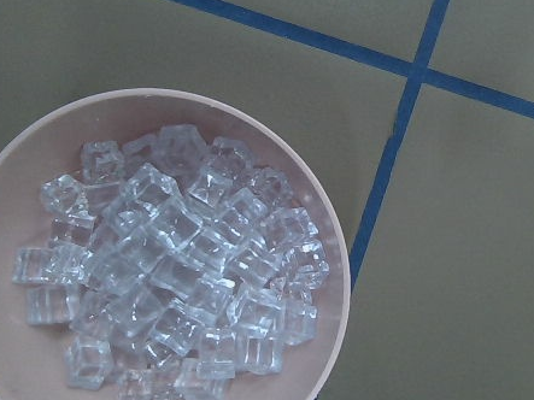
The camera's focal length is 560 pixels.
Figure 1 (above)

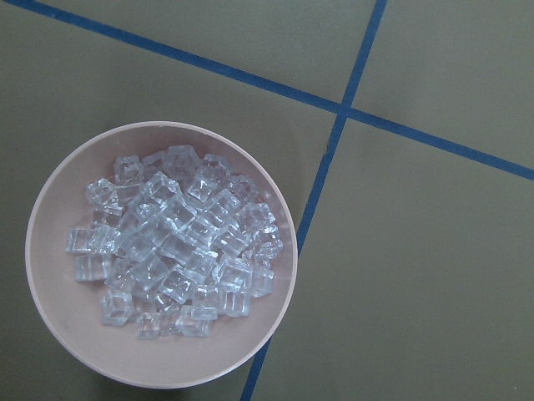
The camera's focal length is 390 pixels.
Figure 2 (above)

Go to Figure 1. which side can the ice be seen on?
left
